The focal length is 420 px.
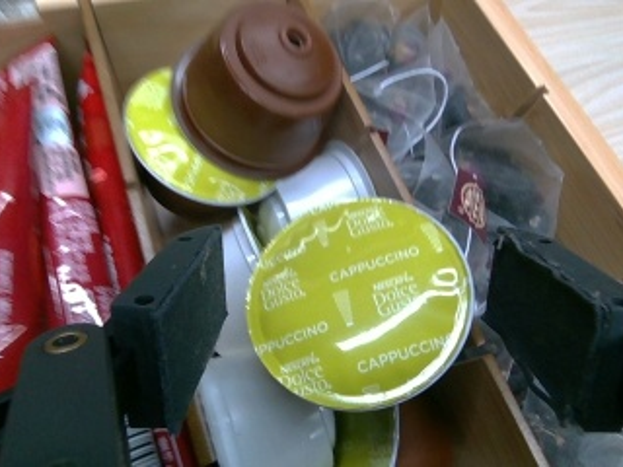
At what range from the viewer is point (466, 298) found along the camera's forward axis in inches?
3.28

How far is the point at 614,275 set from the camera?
0.452ft

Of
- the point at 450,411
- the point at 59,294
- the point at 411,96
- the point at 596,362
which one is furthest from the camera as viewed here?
the point at 411,96

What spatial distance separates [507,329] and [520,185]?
7.5cm

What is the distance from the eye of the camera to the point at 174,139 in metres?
0.130

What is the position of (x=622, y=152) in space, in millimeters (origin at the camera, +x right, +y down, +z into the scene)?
(185, -48, 246)

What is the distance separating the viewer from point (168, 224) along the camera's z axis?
0.158 metres

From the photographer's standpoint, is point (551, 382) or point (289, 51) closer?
point (551, 382)

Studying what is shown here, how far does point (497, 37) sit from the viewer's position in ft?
0.520

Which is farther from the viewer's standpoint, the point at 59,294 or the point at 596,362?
the point at 59,294

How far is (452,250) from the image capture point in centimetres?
8.8

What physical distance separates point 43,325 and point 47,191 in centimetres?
3.6

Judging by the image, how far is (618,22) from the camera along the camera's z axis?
0.988 ft

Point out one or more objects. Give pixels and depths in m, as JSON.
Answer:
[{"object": "green-lidded cappuccino capsule", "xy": [357, 300], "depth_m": 0.086}]

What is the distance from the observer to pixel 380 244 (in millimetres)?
90

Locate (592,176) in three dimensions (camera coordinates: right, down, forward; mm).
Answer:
(93, -19, 137)

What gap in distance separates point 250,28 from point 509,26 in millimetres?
107

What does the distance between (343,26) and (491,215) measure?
92 millimetres
